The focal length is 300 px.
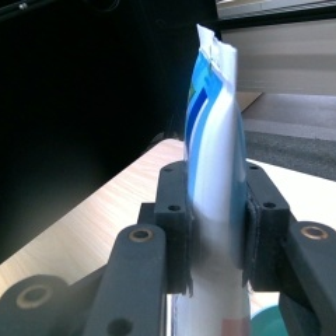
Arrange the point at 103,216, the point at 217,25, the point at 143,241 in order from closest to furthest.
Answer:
1. the point at 143,241
2. the point at 103,216
3. the point at 217,25

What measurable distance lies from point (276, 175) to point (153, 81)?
4.207ft

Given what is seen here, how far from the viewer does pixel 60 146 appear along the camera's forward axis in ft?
4.57

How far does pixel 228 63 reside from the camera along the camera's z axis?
0.08 m

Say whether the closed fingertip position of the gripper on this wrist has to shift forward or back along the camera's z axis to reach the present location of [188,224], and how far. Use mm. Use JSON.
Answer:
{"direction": "back", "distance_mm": 30}

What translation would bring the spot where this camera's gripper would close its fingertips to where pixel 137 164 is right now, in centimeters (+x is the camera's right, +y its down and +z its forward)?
(-8.1, -1.6, 58.3)

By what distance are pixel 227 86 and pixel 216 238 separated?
0.04m

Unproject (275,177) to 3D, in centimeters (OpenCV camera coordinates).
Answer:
(18.3, 1.6, 51.2)

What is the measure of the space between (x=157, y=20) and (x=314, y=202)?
1.32 metres

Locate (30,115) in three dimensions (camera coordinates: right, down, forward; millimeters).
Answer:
(-569, -218, 1279)

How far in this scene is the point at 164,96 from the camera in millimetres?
1702

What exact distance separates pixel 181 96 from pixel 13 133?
33.34 inches

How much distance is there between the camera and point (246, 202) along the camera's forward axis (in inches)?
3.36

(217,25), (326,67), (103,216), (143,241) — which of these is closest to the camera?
(143,241)

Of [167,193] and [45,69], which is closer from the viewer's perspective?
[167,193]

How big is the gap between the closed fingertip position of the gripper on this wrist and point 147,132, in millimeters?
1639

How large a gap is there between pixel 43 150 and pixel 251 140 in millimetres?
1154

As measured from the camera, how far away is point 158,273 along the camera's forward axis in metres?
0.06

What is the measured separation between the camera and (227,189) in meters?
0.08

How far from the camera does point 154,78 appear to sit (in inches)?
65.27

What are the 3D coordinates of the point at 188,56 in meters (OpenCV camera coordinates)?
(0.101, -0.545, 1.485)

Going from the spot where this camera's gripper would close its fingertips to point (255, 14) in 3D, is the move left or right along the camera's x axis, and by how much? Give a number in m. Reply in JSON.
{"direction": "right", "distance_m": 0.334}

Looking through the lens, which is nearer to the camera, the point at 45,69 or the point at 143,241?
the point at 143,241

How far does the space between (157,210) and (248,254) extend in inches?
1.12

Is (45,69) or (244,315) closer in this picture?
(244,315)

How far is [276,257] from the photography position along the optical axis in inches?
3.13

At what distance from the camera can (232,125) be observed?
80 millimetres
